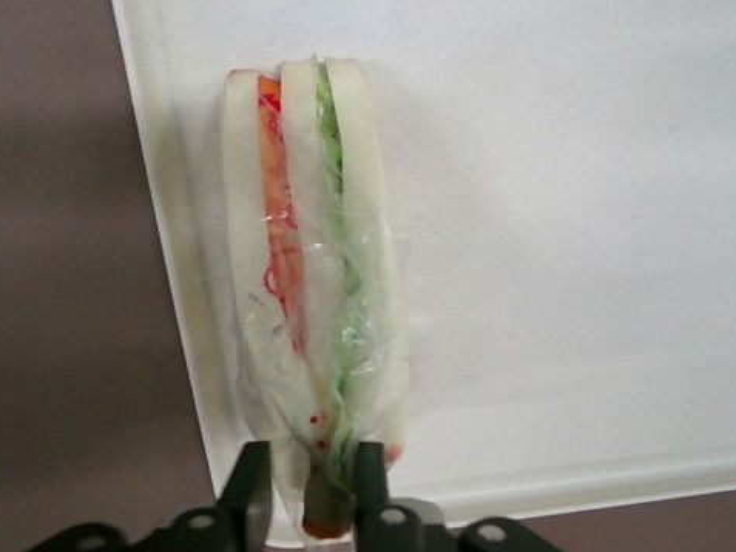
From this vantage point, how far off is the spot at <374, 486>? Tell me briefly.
The spot at <374, 486> appears at a camera distance of 0.135 m.
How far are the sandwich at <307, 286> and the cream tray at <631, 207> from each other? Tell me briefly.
The sandwich at <307, 286> and the cream tray at <631, 207> are 0.153 m apart.
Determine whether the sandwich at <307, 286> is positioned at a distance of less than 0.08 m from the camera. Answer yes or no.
No
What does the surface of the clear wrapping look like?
It looks shiny and wrinkled, with creases that catch the light.
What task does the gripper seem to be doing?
It seems to be picking up or placing a wrapped sandwich.
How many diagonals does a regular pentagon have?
A regular pentagon has five diagonals.
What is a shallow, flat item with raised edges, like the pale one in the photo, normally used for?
It is normally used for holding or carrying items.
